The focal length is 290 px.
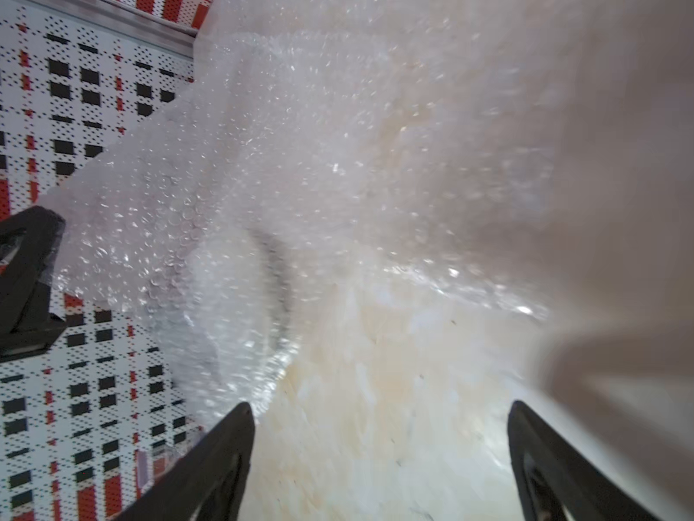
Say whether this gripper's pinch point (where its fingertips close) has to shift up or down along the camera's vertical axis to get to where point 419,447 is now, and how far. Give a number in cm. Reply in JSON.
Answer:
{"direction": "down", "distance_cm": 3.9}

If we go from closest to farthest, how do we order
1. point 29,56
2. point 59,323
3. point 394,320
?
point 394,320 < point 59,323 < point 29,56

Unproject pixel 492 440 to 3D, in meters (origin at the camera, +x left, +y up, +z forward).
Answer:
(-0.060, -0.069, 0.115)

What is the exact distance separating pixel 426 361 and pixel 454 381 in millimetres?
16

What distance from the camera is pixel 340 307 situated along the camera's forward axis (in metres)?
0.194

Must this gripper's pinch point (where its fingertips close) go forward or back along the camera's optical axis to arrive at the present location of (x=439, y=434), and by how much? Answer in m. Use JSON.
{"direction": "forward", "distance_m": 0.040}

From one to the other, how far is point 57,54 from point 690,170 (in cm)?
73.1

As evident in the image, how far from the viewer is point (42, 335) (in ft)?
0.833

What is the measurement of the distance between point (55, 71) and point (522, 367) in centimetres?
70.9

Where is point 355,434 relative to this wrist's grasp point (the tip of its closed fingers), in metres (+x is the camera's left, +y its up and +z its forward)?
(0.004, -0.054, 0.092)

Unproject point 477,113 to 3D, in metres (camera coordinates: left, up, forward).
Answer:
(-0.054, 0.056, 0.114)

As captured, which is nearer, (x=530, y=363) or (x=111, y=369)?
(x=530, y=363)

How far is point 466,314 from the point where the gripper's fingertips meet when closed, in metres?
0.057

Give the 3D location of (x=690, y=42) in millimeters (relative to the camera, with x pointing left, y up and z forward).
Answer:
(-91, 54, 67)

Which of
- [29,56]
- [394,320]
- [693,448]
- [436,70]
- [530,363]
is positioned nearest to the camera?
[693,448]

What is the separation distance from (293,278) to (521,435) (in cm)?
18.8

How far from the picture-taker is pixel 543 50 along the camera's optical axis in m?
0.095

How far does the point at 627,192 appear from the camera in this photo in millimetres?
79

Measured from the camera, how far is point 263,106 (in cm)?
27.7

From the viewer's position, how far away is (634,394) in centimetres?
7.9

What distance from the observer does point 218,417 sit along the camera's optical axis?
314mm

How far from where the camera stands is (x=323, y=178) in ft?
0.667

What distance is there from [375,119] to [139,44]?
0.598 metres

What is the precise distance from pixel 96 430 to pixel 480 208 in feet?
2.393

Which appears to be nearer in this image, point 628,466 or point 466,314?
point 628,466

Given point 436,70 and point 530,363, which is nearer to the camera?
point 530,363

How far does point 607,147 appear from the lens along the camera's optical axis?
0.082 metres
